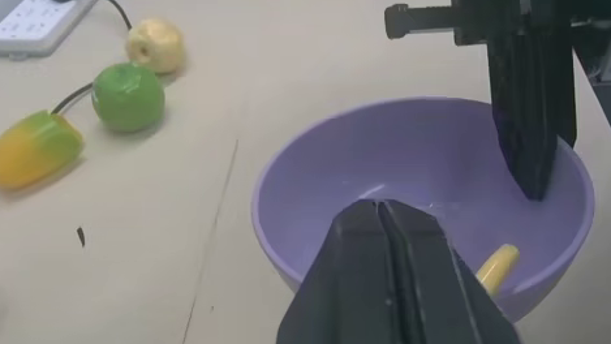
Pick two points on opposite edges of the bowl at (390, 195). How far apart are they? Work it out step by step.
True span ~ 14.2 cm
Opposite edges: (262, 175), (590, 226)
Apparent span = sqrt((590 - 262)**2 + (226 - 175)**2) = 332 px
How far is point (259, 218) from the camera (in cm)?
22.4
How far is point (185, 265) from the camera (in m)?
0.404
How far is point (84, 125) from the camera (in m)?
0.541
